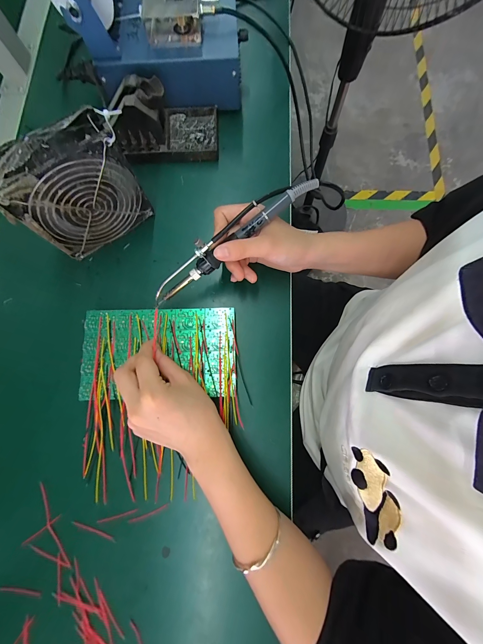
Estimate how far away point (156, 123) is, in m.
0.31
